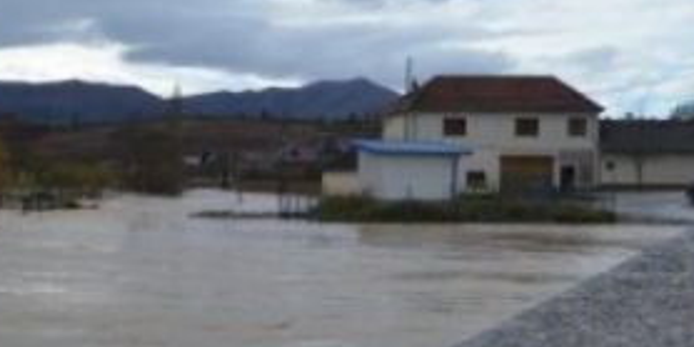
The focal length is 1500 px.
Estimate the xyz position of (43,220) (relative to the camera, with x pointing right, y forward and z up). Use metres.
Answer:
(-11.37, 56.15, -1.78)

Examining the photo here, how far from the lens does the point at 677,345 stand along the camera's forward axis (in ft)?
46.4

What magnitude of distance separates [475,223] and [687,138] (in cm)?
2936

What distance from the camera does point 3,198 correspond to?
74187 mm

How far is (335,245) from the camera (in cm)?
3933

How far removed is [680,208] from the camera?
195 ft

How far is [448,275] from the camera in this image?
28.5 meters

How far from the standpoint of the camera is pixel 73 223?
178 ft

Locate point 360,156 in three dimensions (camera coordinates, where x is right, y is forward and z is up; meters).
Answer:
(0.56, 61.59, 0.71)

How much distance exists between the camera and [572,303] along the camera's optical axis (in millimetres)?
16786

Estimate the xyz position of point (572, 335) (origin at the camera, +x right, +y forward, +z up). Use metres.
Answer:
(2.29, 15.10, -1.64)

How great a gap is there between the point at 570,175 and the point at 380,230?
97.5 feet

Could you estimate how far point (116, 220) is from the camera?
56683 millimetres

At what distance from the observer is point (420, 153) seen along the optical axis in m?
60.0
